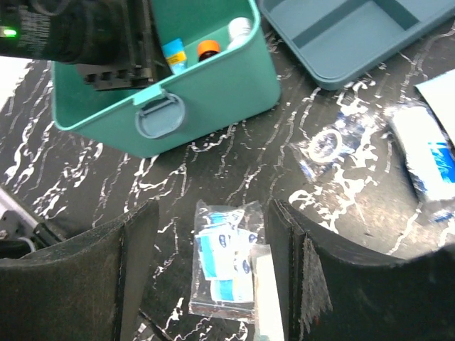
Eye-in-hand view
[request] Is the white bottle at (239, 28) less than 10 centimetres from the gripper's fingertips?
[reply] no
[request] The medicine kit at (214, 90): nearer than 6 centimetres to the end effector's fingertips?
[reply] no
